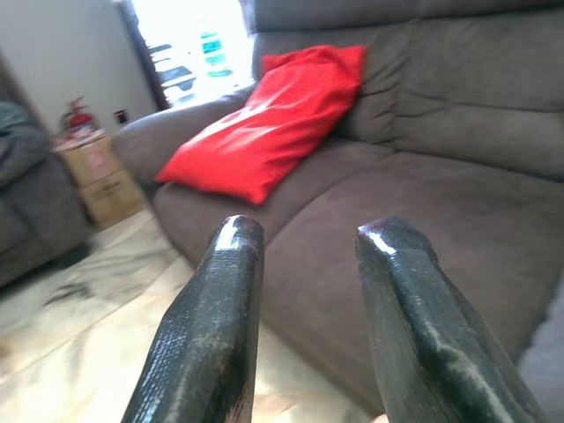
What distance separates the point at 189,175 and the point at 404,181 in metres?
0.515

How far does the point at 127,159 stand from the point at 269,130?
458mm

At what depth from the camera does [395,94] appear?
0.912 metres

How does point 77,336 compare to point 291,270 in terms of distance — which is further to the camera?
point 77,336

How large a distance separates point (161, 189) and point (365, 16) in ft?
2.396

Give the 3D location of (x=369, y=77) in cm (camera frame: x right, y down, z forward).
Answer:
(22.3, -34.6, 94.1)

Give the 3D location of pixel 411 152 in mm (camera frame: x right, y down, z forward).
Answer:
(316, -139, 887)

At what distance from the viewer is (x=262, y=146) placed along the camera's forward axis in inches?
32.78

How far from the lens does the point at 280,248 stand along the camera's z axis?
2.345 ft

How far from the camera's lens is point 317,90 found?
3.076 feet

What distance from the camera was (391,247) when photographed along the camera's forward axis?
7.8cm

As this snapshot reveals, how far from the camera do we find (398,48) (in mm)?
889

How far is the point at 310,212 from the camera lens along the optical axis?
2.478ft

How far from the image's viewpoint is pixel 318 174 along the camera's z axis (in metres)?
0.853

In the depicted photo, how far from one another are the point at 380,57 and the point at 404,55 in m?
0.065

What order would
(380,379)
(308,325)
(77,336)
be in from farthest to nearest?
(77,336) > (308,325) > (380,379)

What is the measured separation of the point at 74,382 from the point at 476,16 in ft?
4.589

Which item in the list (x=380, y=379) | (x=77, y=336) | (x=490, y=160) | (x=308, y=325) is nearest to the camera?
(x=380, y=379)

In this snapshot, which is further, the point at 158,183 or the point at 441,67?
the point at 158,183

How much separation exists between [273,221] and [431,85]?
0.495 metres

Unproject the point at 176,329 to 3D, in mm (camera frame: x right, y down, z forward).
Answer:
(-18, 20, 58)

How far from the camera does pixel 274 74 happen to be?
1.091 metres

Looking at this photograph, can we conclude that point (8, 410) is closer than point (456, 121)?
No
